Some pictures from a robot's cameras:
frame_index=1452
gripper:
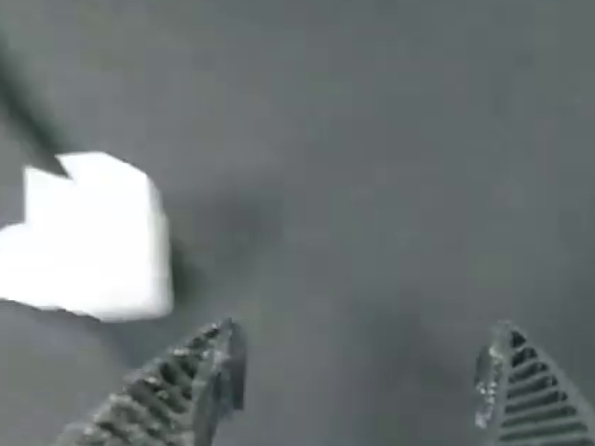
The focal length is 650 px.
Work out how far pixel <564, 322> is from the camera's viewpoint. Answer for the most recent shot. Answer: About 19.4 centimetres from the camera.
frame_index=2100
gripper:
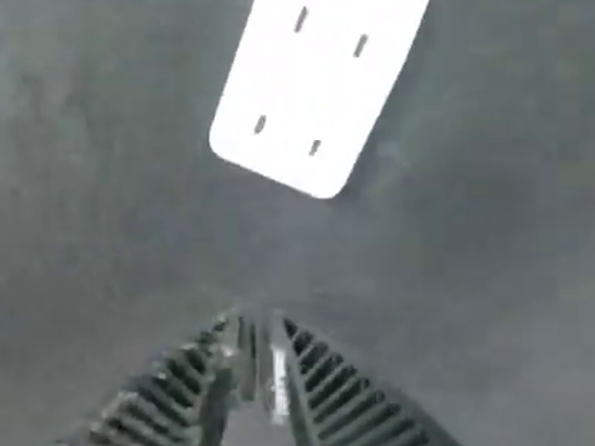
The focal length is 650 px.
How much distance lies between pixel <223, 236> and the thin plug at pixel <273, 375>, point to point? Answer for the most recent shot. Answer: It comes to 5.5 centimetres.
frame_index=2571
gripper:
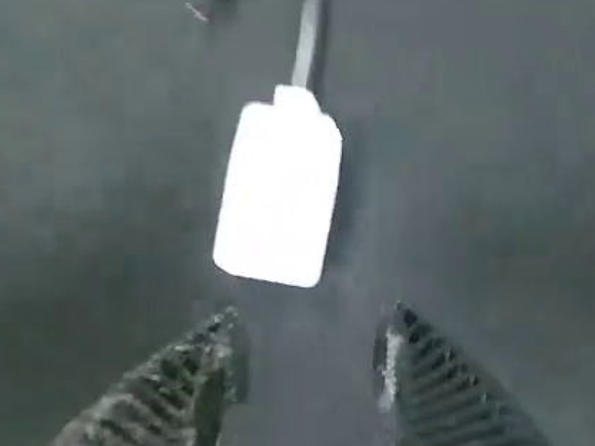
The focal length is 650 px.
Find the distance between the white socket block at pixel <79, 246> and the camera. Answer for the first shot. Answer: It's about 16.4 centimetres away.
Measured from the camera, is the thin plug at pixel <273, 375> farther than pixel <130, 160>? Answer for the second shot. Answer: No.
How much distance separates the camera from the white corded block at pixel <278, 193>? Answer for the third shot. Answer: The camera is 18.9 centimetres from the white corded block at pixel <278, 193>.
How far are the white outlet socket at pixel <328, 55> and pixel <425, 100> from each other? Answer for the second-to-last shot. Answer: My estimate is 3.4 centimetres.
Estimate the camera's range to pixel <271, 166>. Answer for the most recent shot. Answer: The camera is 18.9 centimetres from pixel <271, 166>.
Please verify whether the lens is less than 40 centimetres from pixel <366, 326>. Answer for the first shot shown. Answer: Yes.
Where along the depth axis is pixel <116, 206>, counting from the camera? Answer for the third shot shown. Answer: I'd estimate 20.9 centimetres.
